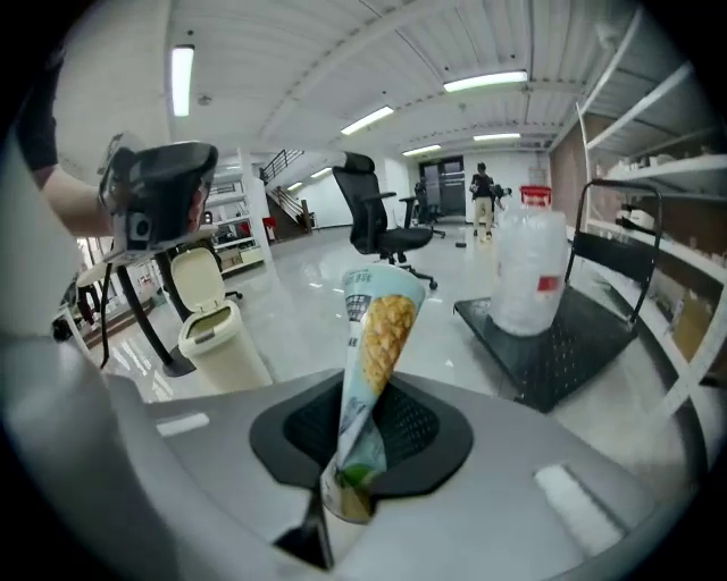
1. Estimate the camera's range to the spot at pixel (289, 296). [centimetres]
157.6 cm
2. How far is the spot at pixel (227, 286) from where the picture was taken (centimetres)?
217.3 cm
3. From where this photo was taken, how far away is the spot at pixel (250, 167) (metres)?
2.737 m
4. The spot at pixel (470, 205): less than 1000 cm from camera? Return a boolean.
true
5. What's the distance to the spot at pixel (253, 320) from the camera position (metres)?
1.216 m
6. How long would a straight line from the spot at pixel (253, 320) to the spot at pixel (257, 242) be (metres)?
2.681 m
